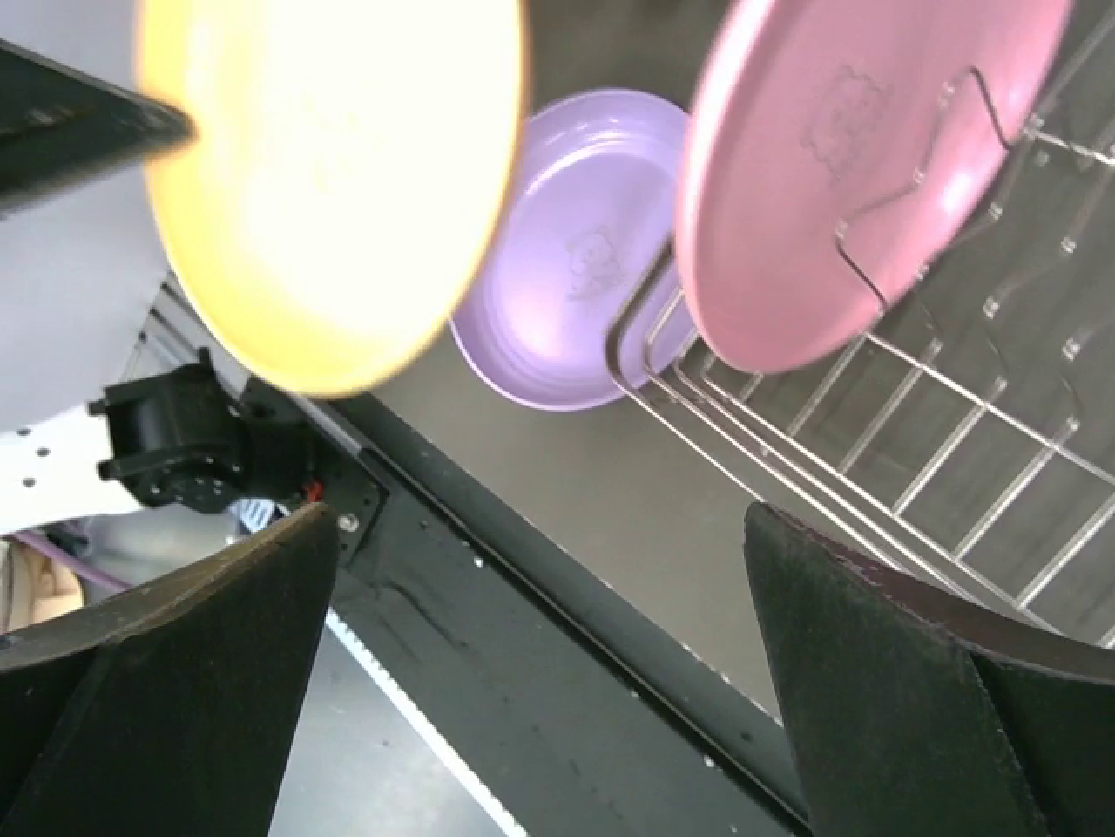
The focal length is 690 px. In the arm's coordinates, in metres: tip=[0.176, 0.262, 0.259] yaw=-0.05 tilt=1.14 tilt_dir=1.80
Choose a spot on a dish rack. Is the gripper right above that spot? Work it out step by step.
Dish rack: at (946, 443)
Going straight down, the gripper lands at: (791, 540)
Error right in the image ≈ 0.076 m
Error up in the image ≈ 0.044 m
Image right, in the arm's axes = (cos(yaw), sin(yaw)) = (cos(-0.05), sin(-0.05)) = (0.999, -0.050)
Image up, in the arm's axes = (-sin(yaw), cos(yaw)) = (0.050, 0.999)
Move = error right × image right + error up × image up = 0.076 × (0.999, -0.050) + 0.044 × (0.050, 0.999) = (0.078, 0.040) m
Target = tip + move = (0.176, 0.262) + (0.078, 0.040) = (0.254, 0.302) m
Distance to move = √(0.078² + 0.040²) = 0.088 m
Lined up (within 0.02 m)? 0.088 ≥ 0.02, so no
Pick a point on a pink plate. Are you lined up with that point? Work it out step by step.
Pink plate: at (823, 95)
Going straight down, the gripper lands at: (791, 540)
Error right in the image ≈ 0.051 m
Error up in the image ≈ 0.155 m
Image right, in the arm's axes = (cos(yaw), sin(yaw)) = (cos(-0.05), sin(-0.05)) = (0.999, -0.050)
Image up, in the arm's axes = (-sin(yaw), cos(yaw)) = (0.050, 0.999)
Move = error right × image right + error up × image up = 0.051 × (0.999, -0.050) + 0.155 × (0.050, 0.999) = (0.059, 0.152) m
Target = tip + move = (0.176, 0.262) + (0.059, 0.152) = (0.235, 0.414) m
Distance to move = √(0.059² + 0.152²) = 0.163 m
Lined up (within 0.02 m)? 0.163 ≥ 0.02, so no
